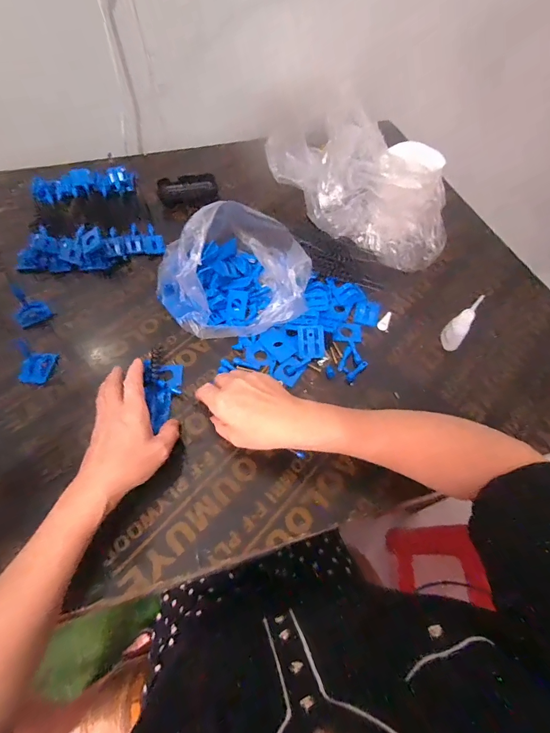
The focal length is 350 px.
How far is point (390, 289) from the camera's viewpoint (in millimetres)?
560

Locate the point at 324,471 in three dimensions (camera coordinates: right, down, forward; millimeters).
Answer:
(57, 122, 407)

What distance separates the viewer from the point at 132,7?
61.6cm

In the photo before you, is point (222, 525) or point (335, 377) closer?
point (222, 525)

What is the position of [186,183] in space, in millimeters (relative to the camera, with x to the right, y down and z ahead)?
(-171, -353, 687)

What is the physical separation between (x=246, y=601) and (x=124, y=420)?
1.165 feet

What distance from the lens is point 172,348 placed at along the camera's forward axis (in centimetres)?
49.4

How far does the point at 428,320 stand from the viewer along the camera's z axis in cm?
53.5

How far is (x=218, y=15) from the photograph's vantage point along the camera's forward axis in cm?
63.7

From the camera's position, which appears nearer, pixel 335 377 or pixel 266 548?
pixel 266 548

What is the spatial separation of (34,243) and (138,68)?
0.412 m

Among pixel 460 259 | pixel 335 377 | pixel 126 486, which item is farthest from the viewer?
pixel 460 259

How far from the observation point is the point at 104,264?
22.73 inches

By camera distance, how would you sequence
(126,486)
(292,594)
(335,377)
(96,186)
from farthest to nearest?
(96,186), (292,594), (335,377), (126,486)

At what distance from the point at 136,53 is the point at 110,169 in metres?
0.216

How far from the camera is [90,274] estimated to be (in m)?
0.572

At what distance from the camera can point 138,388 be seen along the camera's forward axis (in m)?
0.397

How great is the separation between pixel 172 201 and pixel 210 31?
306mm

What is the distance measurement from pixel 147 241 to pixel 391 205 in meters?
0.396

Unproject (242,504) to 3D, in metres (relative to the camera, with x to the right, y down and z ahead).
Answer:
(-0.036, 0.153, 0.387)

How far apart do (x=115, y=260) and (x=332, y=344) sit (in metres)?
0.382

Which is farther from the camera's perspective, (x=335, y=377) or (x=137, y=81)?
(x=137, y=81)

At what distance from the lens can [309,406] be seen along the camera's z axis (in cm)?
36.6
